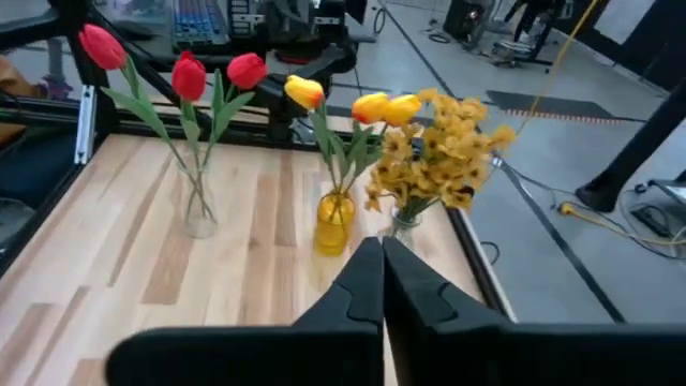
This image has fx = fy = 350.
Tell me the coordinates of the green leaf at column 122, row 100 in the camera's frame of reference, where the axes are x right, y forward, z up, in centimeters.
Answer: (-27.3, 41.6, 11.6)
What translation vector, in centimeters, points from the camera to the yellow vase? Axes: x right, y forward, z up.
Answer: (-1.7, 55.8, -1.6)
